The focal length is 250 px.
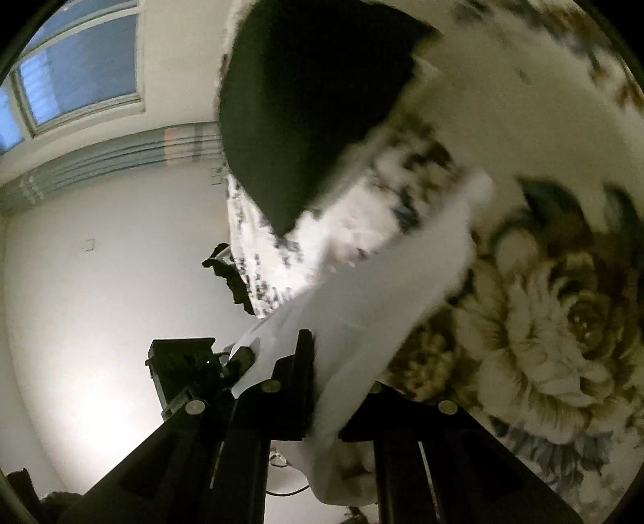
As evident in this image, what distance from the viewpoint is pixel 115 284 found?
4.796 ft

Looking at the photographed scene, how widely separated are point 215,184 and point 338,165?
2090 millimetres

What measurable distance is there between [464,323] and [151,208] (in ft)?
7.301

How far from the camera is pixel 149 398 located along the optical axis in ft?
4.706

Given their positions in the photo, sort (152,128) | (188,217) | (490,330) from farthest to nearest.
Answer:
1. (188,217)
2. (152,128)
3. (490,330)

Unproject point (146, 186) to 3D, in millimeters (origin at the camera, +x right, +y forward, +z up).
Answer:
(-1492, 1652, 765)

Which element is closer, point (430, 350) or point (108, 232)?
point (430, 350)

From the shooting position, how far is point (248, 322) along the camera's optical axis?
6.255 ft

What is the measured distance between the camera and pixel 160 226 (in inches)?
67.21

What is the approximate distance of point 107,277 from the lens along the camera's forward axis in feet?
4.702

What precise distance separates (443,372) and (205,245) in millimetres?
2015

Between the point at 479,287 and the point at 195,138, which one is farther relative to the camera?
the point at 195,138

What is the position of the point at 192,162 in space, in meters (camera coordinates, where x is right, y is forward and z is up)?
(-1.075, 1.738, 0.954)

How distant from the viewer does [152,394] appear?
4.768ft

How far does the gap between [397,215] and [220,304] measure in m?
1.894

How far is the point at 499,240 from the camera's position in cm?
10.5

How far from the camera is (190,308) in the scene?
1736 mm
